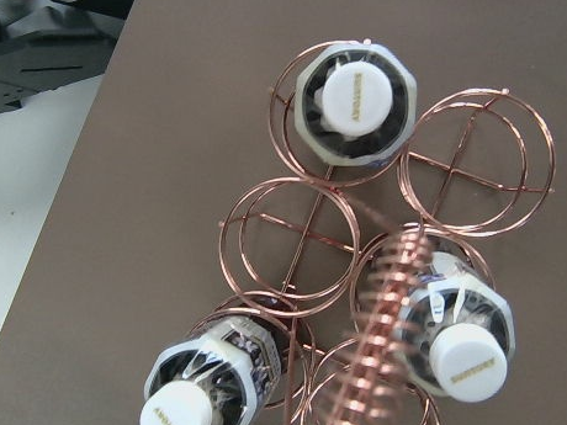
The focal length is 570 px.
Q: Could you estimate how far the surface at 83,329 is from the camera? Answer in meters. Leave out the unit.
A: 0.495
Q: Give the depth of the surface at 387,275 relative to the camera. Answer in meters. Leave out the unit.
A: 0.321
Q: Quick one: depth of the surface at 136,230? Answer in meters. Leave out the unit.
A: 0.484
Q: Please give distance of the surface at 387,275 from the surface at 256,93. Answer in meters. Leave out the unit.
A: 0.210
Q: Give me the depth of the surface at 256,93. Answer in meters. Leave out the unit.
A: 0.464
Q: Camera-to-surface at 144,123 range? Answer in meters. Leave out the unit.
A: 0.478
